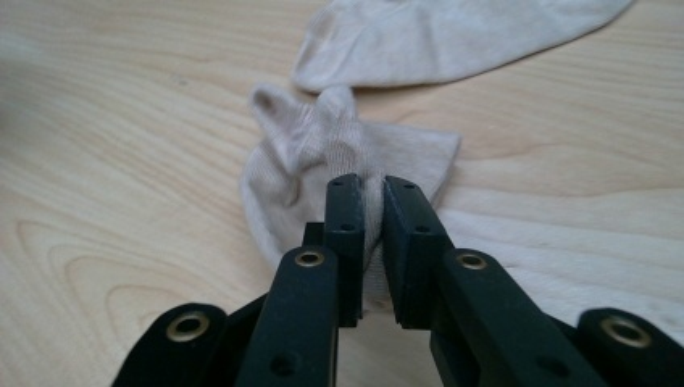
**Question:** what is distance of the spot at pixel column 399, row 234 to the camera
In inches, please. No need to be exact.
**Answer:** 3 in

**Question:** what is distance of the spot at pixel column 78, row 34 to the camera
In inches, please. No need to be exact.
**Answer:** 10 in

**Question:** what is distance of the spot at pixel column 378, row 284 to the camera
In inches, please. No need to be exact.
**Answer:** 4 in

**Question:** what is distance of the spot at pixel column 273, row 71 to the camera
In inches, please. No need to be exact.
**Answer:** 8 in

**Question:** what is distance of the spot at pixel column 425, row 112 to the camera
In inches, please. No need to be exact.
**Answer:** 6 in

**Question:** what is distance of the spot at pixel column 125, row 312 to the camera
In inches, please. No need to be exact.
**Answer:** 5 in

